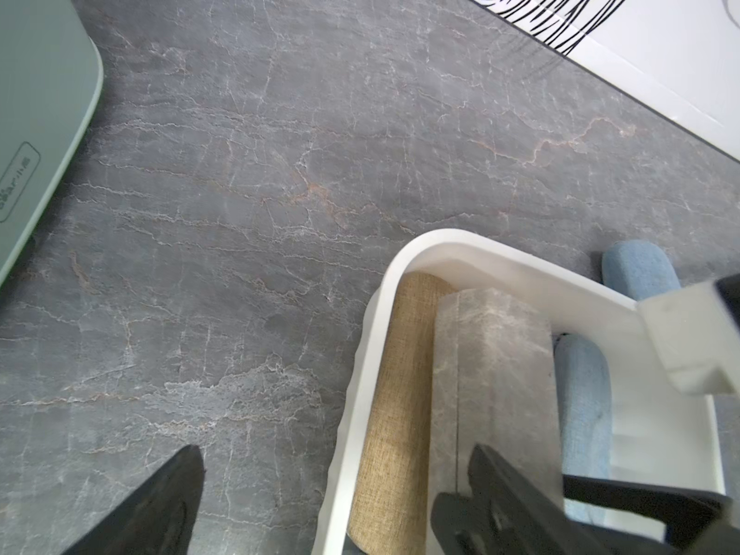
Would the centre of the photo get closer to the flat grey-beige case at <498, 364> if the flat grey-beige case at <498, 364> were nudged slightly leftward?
yes
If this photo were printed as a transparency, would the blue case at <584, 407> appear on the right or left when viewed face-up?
right
